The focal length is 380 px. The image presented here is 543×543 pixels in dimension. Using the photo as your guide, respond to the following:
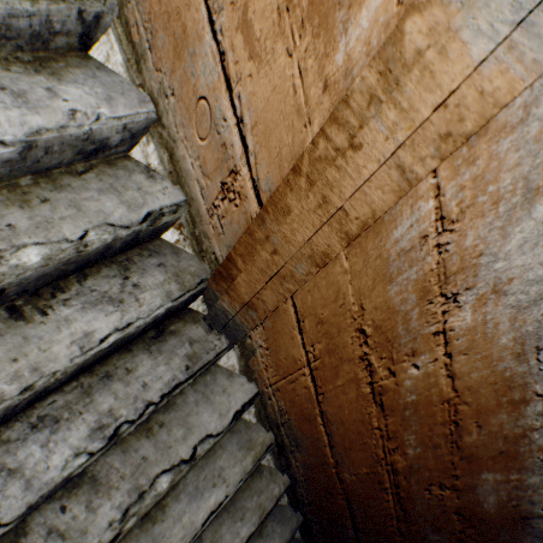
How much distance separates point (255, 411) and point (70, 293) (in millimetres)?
977

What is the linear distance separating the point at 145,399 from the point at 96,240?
0.57 metres

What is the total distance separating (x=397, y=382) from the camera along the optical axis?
120 centimetres

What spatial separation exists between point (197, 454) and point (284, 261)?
0.87 metres

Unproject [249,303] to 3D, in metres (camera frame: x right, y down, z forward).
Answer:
(-0.08, 0.12, 1.45)

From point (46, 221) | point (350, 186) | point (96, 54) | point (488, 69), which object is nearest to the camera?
point (488, 69)

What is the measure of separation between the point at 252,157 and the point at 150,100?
1.47 feet

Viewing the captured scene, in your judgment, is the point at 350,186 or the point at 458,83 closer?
the point at 458,83

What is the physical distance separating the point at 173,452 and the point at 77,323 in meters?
0.61

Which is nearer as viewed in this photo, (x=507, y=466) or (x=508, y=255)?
(x=508, y=255)

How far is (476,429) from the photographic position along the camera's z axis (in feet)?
3.54

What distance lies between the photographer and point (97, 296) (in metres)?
1.31

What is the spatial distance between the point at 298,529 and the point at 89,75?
236 cm

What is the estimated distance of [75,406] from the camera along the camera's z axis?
1272 millimetres

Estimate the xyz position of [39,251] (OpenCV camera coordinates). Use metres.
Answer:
(-0.63, -0.05, 1.12)

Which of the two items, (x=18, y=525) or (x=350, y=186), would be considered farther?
(x=18, y=525)

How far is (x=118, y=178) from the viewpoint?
4.46 ft

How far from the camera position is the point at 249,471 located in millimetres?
1721

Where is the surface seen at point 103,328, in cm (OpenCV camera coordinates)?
(-52, 19, 127)

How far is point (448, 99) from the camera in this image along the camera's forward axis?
754 mm

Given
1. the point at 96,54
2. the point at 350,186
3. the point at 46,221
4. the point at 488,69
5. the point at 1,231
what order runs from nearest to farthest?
the point at 488,69
the point at 350,186
the point at 1,231
the point at 46,221
the point at 96,54

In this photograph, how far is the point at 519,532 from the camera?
114 cm

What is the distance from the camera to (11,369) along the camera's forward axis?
3.60 feet
